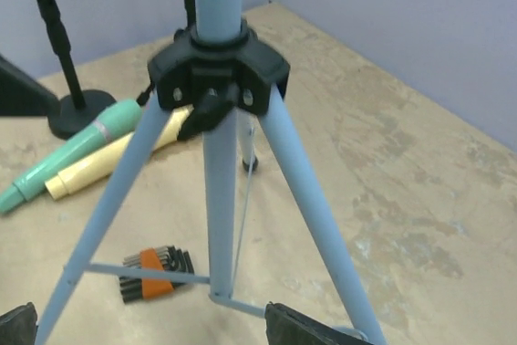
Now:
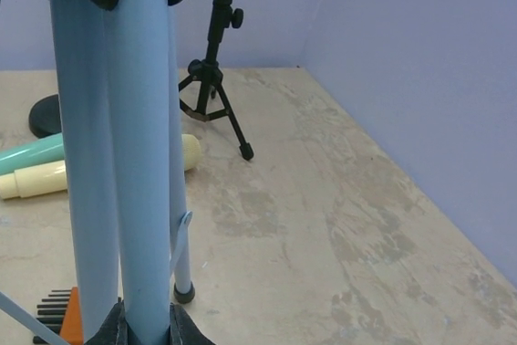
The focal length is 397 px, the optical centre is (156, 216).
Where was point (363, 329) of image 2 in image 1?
[383, 219]
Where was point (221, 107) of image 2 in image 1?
hidden
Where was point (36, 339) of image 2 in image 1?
[126, 299]
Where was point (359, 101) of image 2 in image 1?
[335, 20]
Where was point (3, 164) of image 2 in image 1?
[46, 171]
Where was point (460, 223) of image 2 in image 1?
[450, 106]
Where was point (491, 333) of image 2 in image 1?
[493, 193]
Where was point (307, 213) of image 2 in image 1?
[313, 136]
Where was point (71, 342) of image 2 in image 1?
[154, 293]
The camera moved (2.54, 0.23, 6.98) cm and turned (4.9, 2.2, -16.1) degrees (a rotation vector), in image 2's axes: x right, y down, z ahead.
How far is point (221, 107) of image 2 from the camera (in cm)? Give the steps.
In image 1: hidden, so can't triangulate
Depth ≈ 59.0 cm
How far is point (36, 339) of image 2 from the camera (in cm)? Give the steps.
In image 1: (126, 299)
Lens distortion: small
Without the rotation = (126, 299) rotated by (-4.9, -2.2, 16.1) degrees = (83, 321)
Disparity in x = 83 − 36 = 47 px
Pixels from centre = 83 − 156 = -73 px
Depth = (focal length × move right − pixels from centre × move ahead) / disparity = (397 × 2.54 − (-73) × 6.98) / 47 = (1008.38 − (-509.54)) / 47 = 1517.92 / 47 = 32.3 cm
